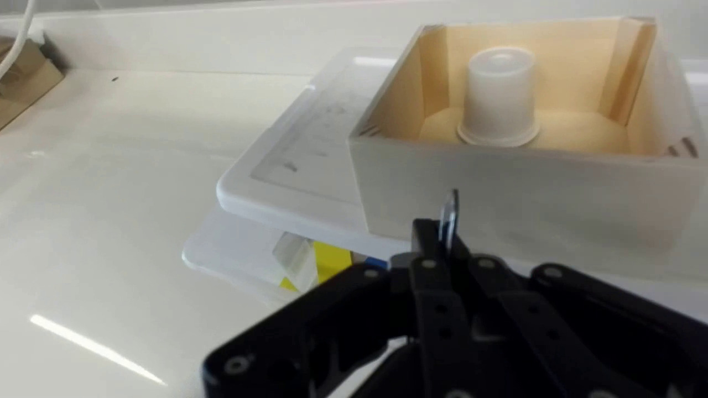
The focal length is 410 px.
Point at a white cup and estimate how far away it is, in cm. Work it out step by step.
Pixel: (498, 125)
Edges: (466, 97), (533, 97)
Size in the image = 533 - 466 = 67 px
Physical size ≈ 3.9 cm
Distance from the camera = focal length · physical size / size in the image = 410 · 3.9 / 67 = 23.9 cm
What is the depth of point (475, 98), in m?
0.246
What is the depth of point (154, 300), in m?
0.385
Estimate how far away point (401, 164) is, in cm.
18.2
